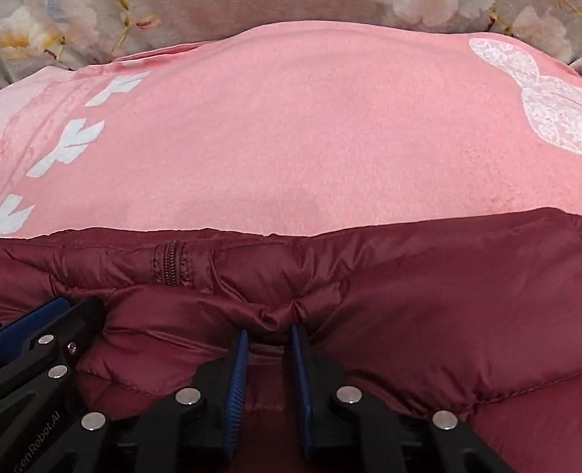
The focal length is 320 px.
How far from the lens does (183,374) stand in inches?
4.32

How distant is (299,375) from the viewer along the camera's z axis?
0.300 feet

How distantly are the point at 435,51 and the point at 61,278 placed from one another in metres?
0.440

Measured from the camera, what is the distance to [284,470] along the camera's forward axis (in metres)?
0.082

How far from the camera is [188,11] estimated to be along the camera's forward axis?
1.238 feet

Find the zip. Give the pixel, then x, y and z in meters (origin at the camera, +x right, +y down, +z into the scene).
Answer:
[171,262], at (-0.055, 0.012, 0.139)

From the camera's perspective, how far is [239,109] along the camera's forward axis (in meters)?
0.283

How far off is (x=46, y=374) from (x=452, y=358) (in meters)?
0.136

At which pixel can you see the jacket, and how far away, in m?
(502, 306), 0.106 m

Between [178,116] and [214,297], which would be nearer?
[214,297]

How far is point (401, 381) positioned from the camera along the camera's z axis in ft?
0.320

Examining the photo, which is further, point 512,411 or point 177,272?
point 177,272

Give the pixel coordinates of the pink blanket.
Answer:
(271,136)

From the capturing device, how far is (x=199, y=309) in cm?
12.4

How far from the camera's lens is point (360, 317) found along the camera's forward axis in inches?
4.55

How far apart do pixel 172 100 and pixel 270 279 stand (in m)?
0.295

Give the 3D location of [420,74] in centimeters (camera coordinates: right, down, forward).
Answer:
(12.9, -16.1, 26.5)

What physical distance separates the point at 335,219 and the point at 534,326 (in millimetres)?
119

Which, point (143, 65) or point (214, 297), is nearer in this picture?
point (214, 297)

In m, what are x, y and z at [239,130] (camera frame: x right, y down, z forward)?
(-0.043, -0.091, 0.259)
